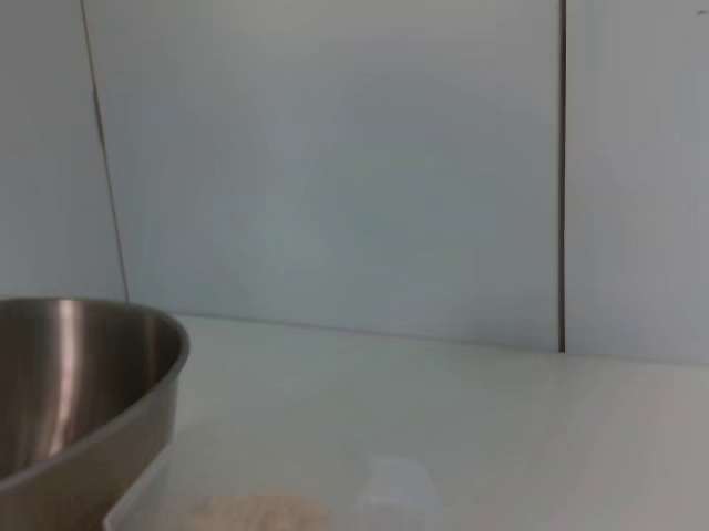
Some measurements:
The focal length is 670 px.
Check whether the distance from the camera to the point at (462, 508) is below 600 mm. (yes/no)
Yes.
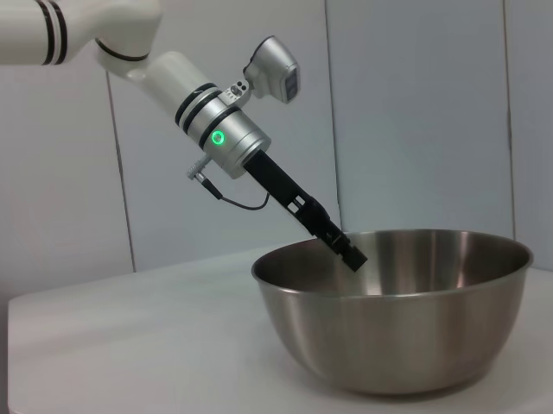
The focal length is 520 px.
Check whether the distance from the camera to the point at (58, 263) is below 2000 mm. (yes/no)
Yes.
